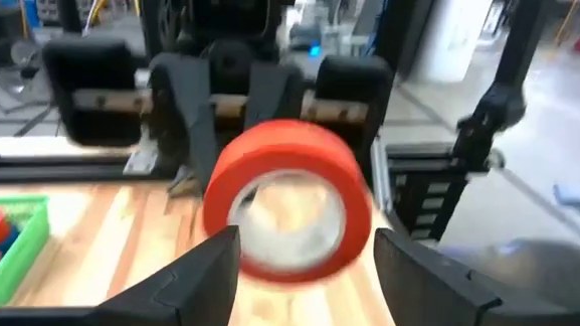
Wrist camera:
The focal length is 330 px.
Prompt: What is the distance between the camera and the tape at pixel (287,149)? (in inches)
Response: around 4.1 inches

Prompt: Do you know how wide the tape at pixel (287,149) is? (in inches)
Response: around 2.3 inches

